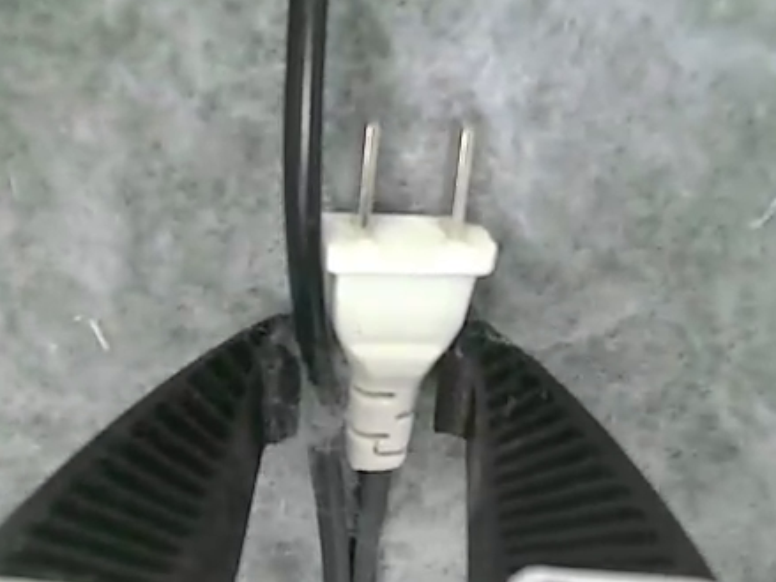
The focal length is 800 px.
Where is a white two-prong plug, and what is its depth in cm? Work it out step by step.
Pixel: (400, 278)
Edge pixels: (330, 301), (472, 289)
Apparent size = sqrt((472 - 330)**2 + (301 - 289)**2) = 143 px
True size ~ 1.9 cm
Distance from the camera = focal length * true size / apparent size = 800 * 1.9 / 143 = 10.6 cm
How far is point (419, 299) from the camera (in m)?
0.104
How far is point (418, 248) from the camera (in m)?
0.102
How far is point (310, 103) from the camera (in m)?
0.094
